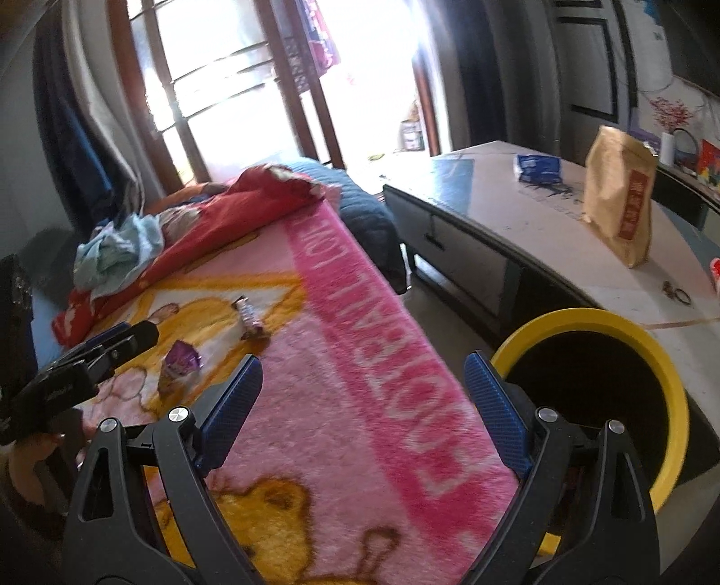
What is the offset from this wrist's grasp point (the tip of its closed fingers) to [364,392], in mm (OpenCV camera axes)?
(2, 46, 76)

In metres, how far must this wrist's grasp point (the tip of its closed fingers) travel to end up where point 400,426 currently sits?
0.08

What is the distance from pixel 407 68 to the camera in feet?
4.82

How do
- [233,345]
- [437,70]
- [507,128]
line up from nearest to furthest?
[233,345] → [437,70] → [507,128]

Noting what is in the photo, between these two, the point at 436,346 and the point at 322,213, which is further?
the point at 436,346

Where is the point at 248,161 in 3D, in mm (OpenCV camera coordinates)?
(-658, -737, 1429)

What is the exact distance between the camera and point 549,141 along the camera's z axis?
1.43 meters

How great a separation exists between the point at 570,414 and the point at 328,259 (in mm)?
440

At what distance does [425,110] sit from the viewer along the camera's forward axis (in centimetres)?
158.4

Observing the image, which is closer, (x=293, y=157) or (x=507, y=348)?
(x=507, y=348)

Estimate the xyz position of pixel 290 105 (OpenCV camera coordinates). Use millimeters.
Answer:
(-385, -1006, 1276)

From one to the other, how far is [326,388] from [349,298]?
10.5 centimetres

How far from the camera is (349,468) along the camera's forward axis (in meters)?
0.16

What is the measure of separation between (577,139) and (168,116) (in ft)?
8.96

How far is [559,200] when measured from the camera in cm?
59.3

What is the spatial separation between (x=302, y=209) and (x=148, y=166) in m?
1.28

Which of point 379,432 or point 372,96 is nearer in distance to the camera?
point 379,432

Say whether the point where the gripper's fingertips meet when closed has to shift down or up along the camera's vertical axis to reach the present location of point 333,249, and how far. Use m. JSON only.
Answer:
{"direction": "up", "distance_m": 0.087}

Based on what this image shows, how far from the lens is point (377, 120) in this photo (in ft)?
8.06

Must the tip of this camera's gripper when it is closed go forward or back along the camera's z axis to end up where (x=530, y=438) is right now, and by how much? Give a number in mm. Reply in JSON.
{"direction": "back", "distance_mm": 68}

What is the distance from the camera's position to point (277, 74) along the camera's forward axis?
3.785 ft

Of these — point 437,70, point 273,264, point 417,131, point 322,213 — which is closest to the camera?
point 273,264

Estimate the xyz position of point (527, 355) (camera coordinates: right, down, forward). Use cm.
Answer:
(18.3, 7.5, 25.8)

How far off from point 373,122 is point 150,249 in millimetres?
2591

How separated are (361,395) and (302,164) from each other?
1.21 metres

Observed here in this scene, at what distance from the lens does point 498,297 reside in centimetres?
64.6

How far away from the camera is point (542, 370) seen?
0.28m
